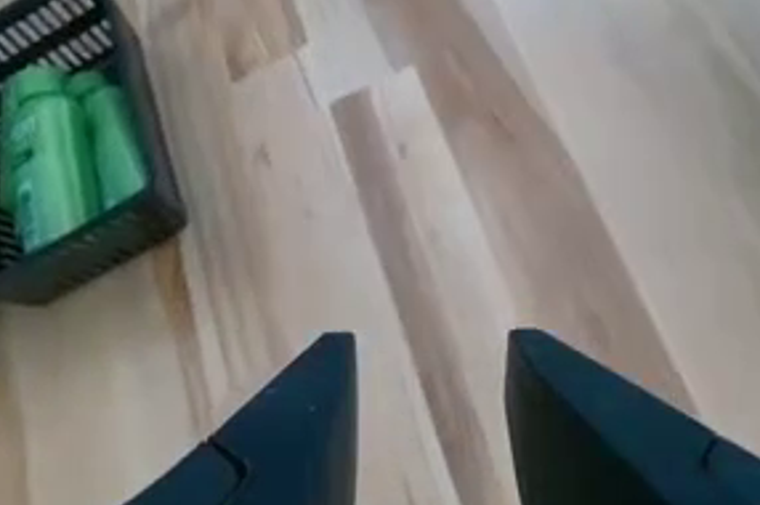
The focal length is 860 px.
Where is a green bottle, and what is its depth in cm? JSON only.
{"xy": [54, 184], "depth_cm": 38.5}
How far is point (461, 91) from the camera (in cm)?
37.9
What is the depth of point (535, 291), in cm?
32.9
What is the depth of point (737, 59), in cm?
33.6
